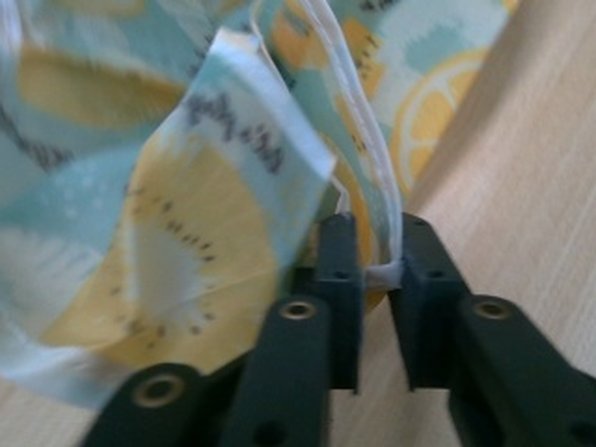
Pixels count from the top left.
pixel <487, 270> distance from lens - 12.0 cm
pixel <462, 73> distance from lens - 12.5 cm
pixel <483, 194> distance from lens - 12.8 cm
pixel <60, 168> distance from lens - 13.4 cm
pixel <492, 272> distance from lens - 11.9 cm
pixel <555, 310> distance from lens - 11.3 cm
